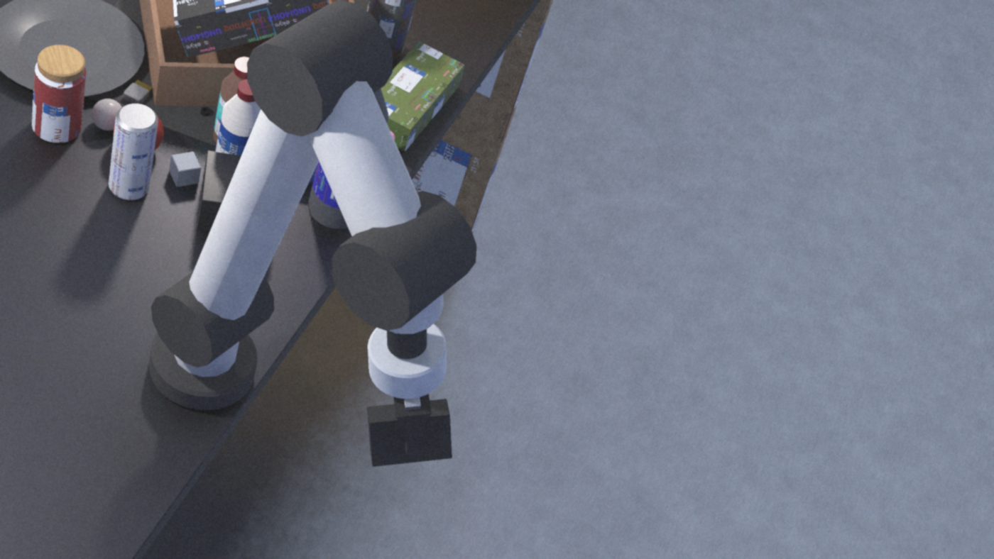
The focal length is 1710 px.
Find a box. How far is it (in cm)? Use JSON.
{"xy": [395, 438], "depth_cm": 189.8}
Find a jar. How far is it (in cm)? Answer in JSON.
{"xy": [58, 93], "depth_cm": 223.4}
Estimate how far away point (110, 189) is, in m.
2.27
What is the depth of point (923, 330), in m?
3.55
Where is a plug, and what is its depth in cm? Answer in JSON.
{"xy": [137, 92], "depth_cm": 239.0}
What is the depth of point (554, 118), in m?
3.71
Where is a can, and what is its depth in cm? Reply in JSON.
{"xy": [133, 151], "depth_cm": 220.0}
